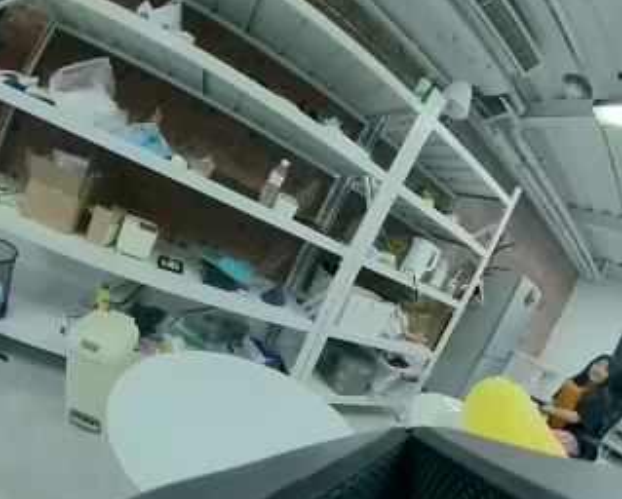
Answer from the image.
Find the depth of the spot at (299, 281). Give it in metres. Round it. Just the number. 1.94
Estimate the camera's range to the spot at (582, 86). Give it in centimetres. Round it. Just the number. 107
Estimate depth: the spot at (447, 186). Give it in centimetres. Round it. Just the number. 214
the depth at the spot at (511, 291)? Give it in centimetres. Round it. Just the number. 215
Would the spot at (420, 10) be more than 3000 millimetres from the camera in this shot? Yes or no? No
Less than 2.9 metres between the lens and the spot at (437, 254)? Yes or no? Yes
